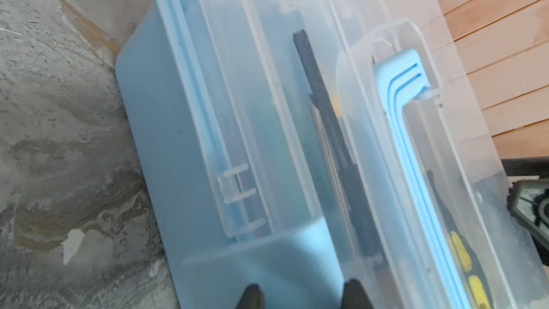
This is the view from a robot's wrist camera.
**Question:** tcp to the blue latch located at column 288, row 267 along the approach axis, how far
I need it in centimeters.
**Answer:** 0.5 cm

